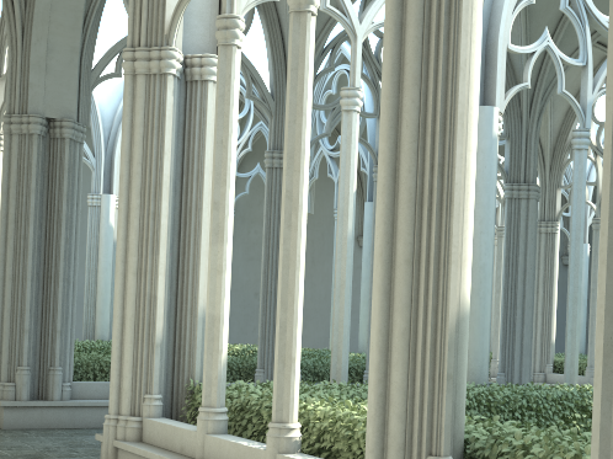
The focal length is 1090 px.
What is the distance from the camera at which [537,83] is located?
1870 centimetres

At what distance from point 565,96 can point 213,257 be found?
5.98 m

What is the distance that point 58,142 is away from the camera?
581 inches

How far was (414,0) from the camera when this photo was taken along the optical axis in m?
6.54

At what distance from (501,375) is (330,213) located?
13760mm

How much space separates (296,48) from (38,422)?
8.00 meters

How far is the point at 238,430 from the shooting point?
379 inches

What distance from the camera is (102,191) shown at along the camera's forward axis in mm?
24198

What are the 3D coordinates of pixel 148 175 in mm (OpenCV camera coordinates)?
(-1482, -502, 10478)

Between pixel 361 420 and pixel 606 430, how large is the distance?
2.78 meters

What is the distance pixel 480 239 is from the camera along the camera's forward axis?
481 inches

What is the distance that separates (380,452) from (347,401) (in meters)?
1.78

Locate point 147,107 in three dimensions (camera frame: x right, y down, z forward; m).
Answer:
(-1.50, -1.14, 10.57)

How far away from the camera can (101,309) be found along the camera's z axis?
77.4ft

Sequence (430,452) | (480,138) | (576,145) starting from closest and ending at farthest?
(430,452) < (480,138) < (576,145)

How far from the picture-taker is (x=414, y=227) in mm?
6422

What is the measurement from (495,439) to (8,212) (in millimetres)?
9640

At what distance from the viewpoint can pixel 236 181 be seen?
30.2m

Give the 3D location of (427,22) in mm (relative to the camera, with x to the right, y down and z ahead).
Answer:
(720, -1218, 6524)

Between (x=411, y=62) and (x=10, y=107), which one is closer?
(x=411, y=62)

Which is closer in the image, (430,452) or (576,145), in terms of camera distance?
(430,452)

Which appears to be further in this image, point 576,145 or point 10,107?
point 10,107

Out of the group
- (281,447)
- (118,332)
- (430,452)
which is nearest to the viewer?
(430,452)
